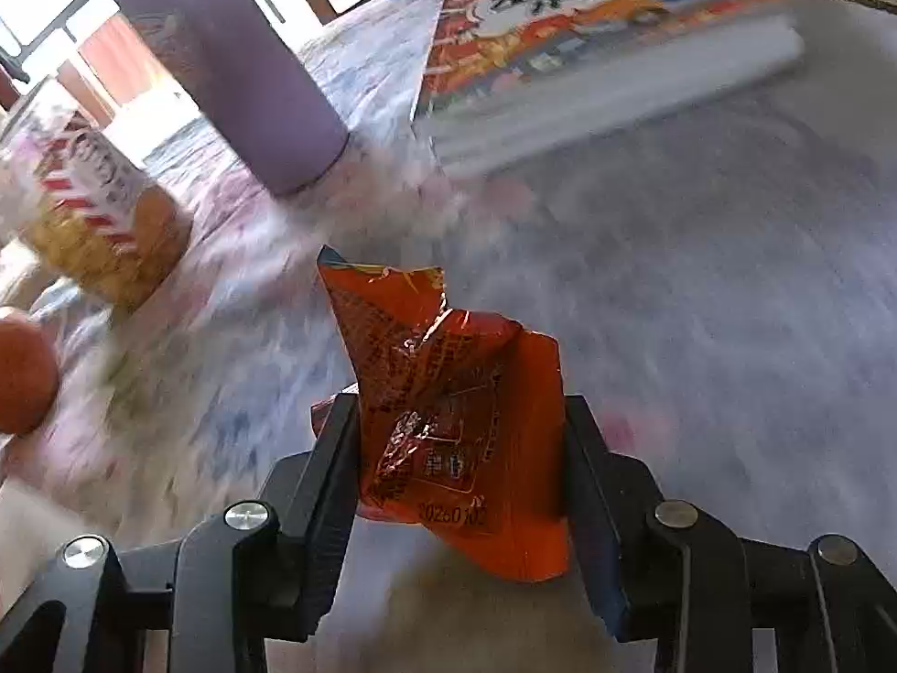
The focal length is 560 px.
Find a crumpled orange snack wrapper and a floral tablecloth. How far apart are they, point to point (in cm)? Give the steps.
Crumpled orange snack wrapper: pixel (458, 423), depth ≈ 10.2 cm
Floral tablecloth: pixel (856, 295), depth ≈ 11.5 cm
Difference in the image plane ≈ 10.3 cm
Depth difference = 11.5 - 10.2 = 1.3 cm
Straight-line distance = √(difference in the image plane² + depth difference²) = √(10.3² + 1.3²) = 10.4 cm
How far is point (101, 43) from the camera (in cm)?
273.4
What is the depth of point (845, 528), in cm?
8.3
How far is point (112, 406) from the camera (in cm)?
25.7
